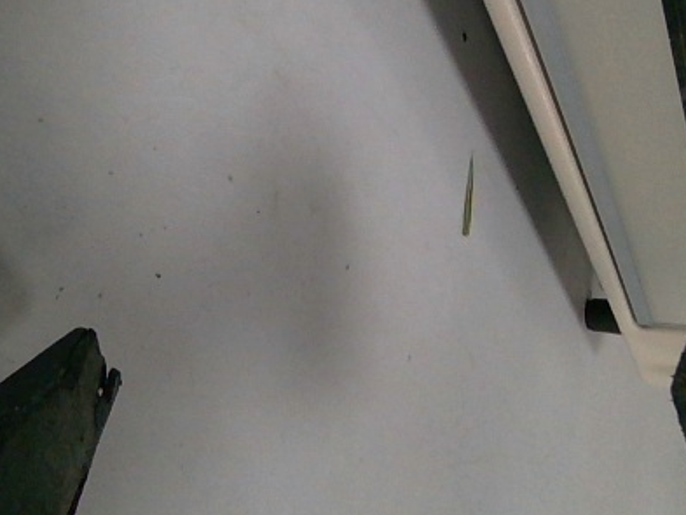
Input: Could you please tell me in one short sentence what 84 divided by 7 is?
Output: 84 divided by 7 is 12.
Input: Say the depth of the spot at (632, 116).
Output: ~206mm
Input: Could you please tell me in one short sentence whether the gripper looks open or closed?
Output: The gripper looks open, with its dark parts far apart at opposite sides of the view.
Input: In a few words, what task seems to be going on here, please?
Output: Possibly picking up small debris
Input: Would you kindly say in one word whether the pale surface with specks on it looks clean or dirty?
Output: Dirty
